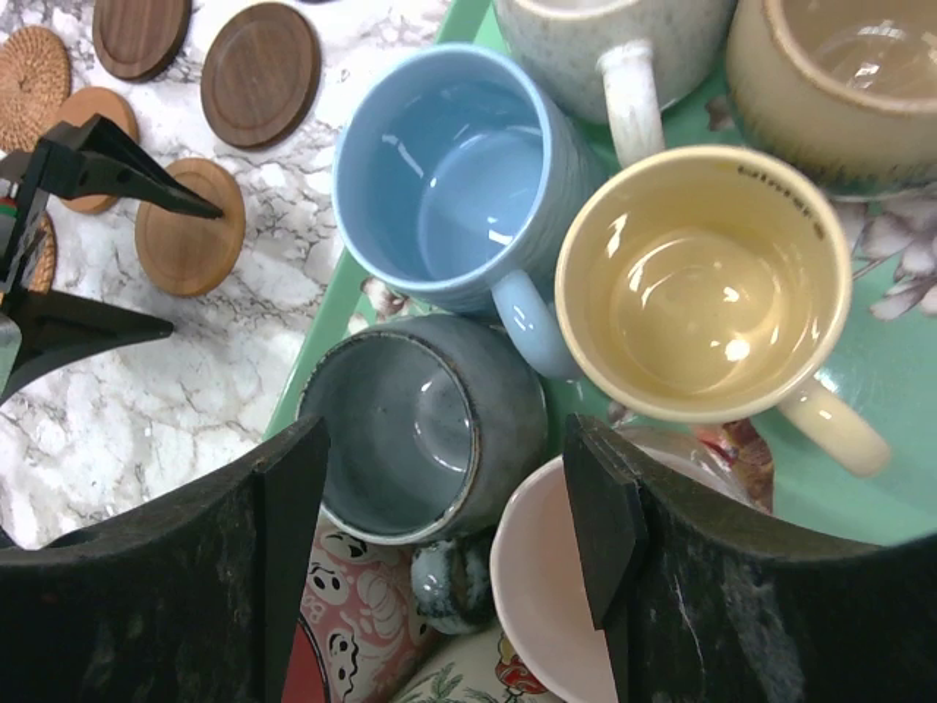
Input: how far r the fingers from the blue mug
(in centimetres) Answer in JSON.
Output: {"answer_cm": 17.6}
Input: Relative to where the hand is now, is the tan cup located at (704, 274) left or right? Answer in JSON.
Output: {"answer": "right"}
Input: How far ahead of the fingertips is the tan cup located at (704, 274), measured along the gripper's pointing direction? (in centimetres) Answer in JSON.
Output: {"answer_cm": 10.1}
